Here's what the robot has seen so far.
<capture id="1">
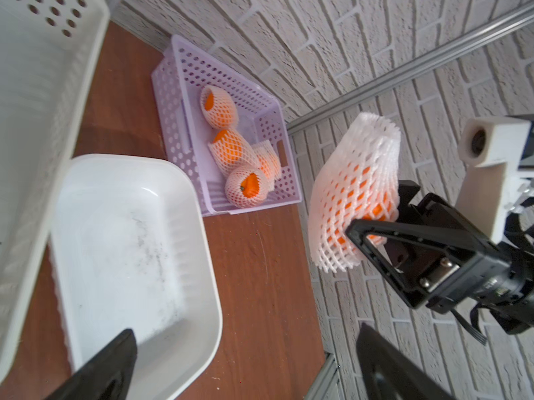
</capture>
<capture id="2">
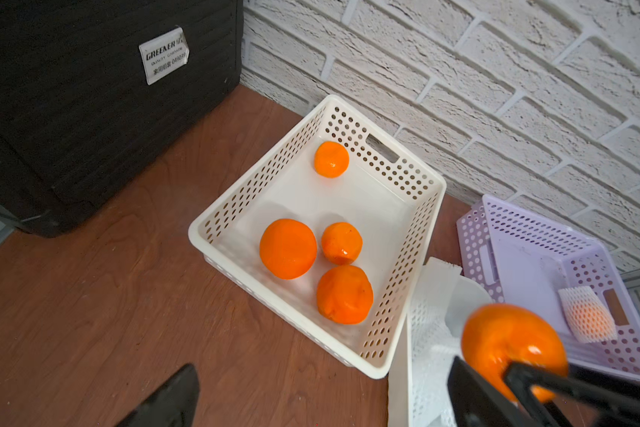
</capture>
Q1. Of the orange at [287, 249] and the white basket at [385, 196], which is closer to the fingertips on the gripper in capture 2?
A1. The orange

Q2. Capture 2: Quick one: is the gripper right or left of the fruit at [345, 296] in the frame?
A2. Left

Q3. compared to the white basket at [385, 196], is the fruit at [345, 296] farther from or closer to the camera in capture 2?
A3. Closer

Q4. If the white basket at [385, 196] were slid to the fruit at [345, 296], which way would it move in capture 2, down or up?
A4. Down

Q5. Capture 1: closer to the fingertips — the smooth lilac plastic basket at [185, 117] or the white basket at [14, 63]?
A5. The smooth lilac plastic basket

